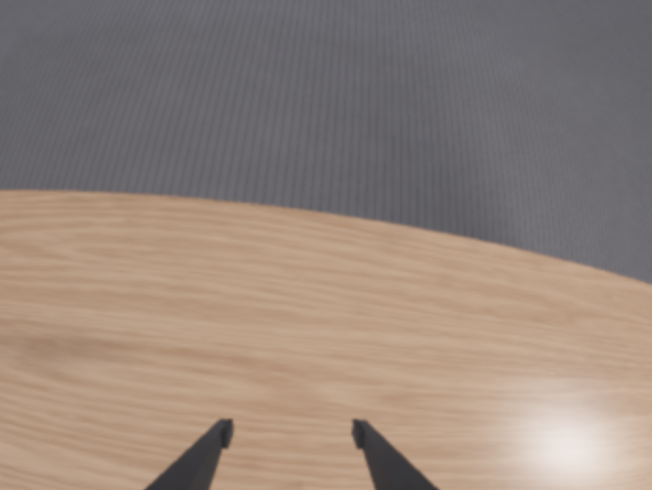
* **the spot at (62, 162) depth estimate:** 97 centimeters
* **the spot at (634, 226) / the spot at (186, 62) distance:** 158 centimeters
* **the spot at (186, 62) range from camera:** 112 centimeters
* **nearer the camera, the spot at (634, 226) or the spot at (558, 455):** The spot at (558, 455)
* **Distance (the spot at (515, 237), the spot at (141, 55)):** 121 centimeters
